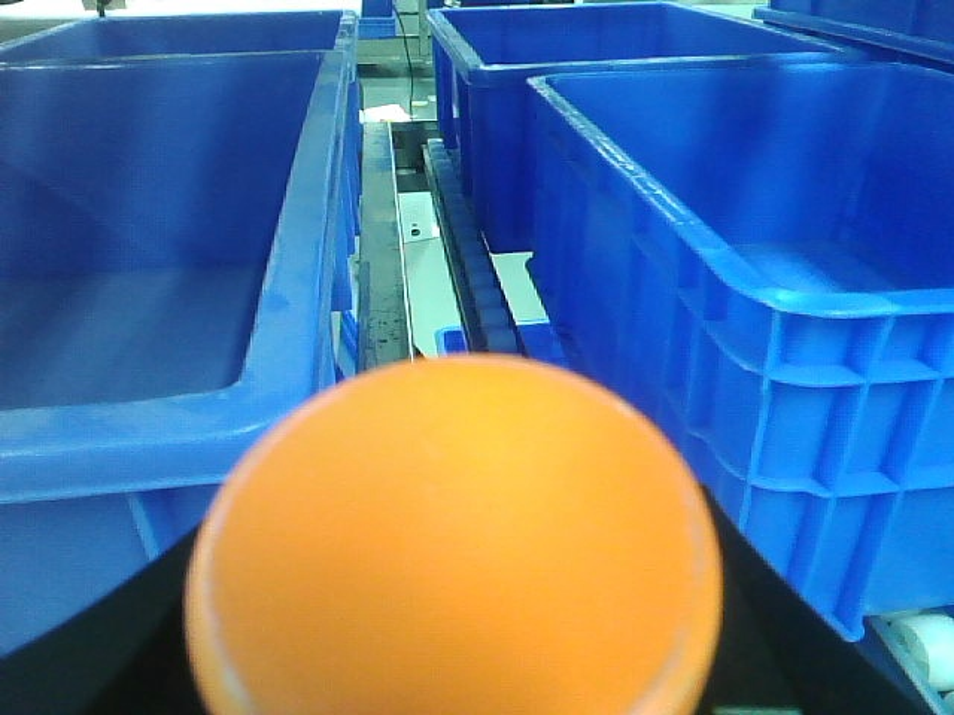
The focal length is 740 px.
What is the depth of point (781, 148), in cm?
64.7
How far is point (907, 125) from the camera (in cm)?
60.3
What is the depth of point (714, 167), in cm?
64.9
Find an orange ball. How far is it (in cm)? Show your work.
Pixel: (455, 536)
Endpoints: (198, 534), (716, 534)
Span in pixels = 716 - 198 = 518 px
Real span ≈ 5.6 cm
Depth = focal length * real span / span in pixels = 740 * 5.6 / 518 = 8.0 cm
